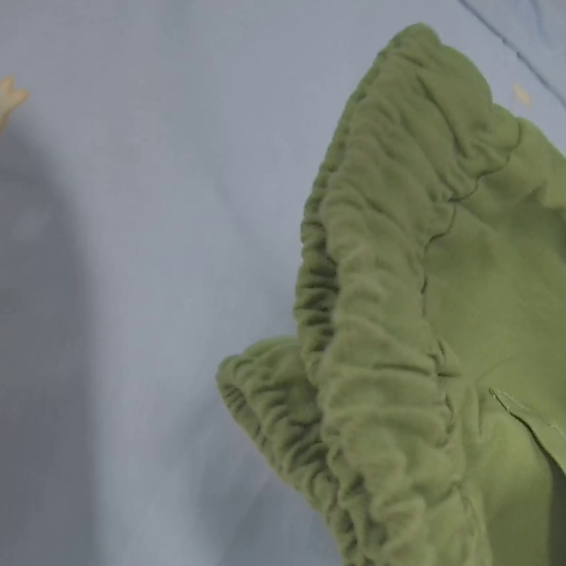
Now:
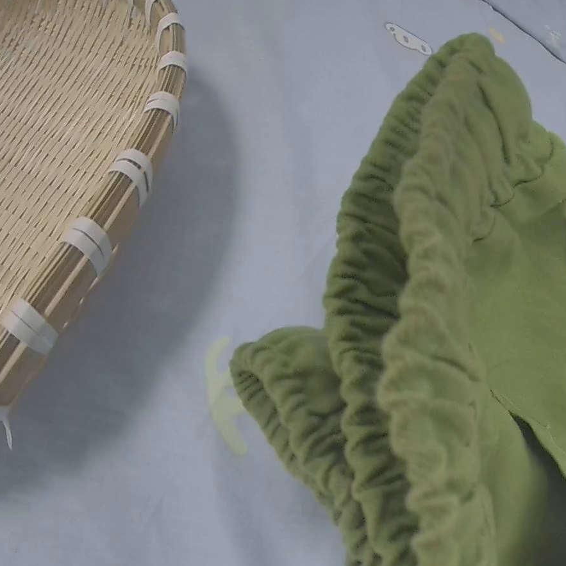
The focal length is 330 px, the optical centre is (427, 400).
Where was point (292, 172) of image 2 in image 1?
[192, 370]
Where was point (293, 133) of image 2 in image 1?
[199, 280]
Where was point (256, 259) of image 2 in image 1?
[145, 544]
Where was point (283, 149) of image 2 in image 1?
[177, 320]
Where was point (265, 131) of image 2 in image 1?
[148, 280]
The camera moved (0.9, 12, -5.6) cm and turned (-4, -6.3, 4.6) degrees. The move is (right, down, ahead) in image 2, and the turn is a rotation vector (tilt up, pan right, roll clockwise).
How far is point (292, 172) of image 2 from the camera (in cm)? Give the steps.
Match in image 1: (192, 370)
Lens distortion: too large to triangulate
Depth ≈ 16.0 cm
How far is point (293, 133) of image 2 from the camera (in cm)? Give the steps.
Match in image 1: (199, 280)
Lens distortion: too large to triangulate
Depth ≈ 15.9 cm
